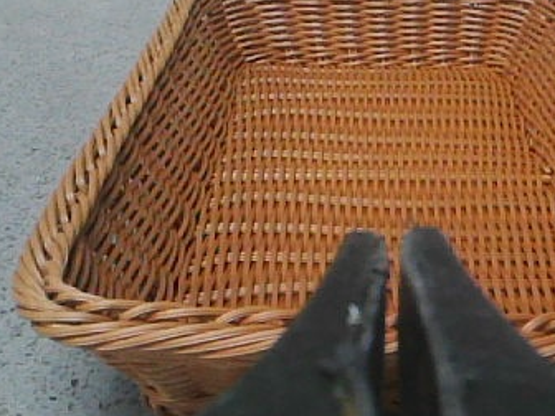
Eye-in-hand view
The TCP must translate sideways to align with the brown wicker basket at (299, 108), by 5 cm to the left.
From the lens, the brown wicker basket is about 47 cm away.
